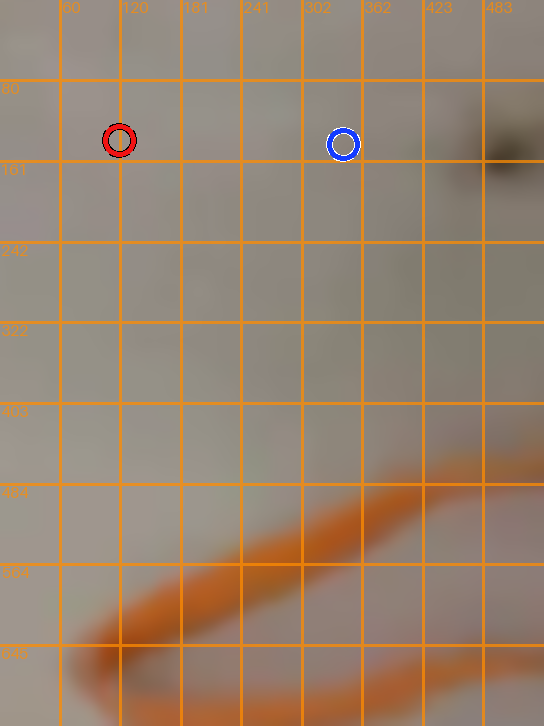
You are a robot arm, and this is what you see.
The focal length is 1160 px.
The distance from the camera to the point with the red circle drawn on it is 5.7 inches.
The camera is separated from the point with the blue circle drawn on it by 5.2 inches.
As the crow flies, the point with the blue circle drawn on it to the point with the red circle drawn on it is 1.1 inches.
